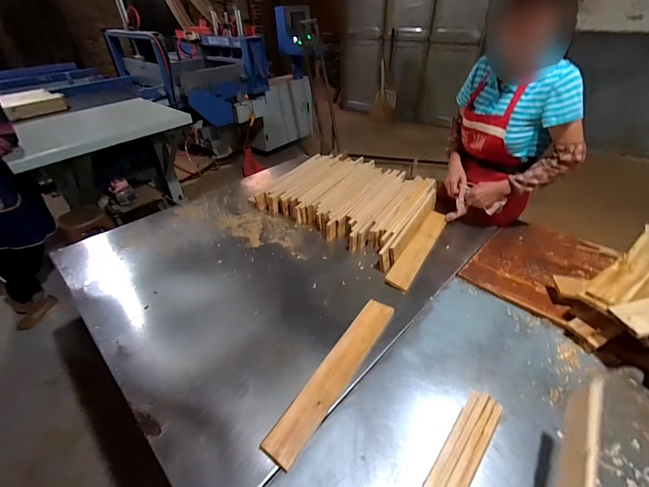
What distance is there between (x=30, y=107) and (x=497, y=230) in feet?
6.22

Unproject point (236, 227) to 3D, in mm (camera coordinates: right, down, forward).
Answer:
(-349, -64, 1256)

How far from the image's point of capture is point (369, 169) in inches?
59.65

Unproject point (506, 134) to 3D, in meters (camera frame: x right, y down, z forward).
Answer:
(0.602, -0.361, 1.046)

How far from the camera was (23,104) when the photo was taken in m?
1.21

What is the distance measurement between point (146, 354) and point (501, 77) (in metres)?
1.31

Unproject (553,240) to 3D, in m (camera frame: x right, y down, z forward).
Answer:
(0.846, -0.013, 1.167)

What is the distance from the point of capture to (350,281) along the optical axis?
1035 millimetres

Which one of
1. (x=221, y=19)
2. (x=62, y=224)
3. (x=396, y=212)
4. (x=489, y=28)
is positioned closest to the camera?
(x=489, y=28)

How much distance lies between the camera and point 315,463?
2.055 feet

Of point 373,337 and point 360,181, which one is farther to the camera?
point 360,181

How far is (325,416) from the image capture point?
69.3cm

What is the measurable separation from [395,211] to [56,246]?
1446mm

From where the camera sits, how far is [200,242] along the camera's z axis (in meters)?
1.15

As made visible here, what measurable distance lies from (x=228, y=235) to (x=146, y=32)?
1.48 meters

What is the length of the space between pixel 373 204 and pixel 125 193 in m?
1.28

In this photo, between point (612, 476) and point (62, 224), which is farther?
point (62, 224)

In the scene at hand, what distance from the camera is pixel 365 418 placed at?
70.0 centimetres

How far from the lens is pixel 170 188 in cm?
211.5

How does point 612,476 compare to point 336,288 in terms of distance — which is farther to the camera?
point 336,288

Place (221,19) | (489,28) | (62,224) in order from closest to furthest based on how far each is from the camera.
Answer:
(489,28) → (62,224) → (221,19)

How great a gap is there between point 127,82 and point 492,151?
6.259ft

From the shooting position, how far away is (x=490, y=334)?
33.87 inches
